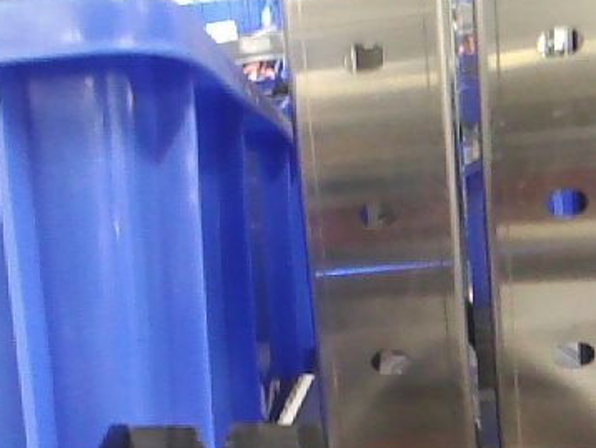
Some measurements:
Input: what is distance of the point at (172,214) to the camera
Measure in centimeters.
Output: 20.7
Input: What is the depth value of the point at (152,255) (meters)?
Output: 0.202
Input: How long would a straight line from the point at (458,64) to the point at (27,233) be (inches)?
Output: 5.6
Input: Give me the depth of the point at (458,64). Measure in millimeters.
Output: 259
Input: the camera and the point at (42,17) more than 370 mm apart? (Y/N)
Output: N
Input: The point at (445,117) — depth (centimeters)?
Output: 25.8
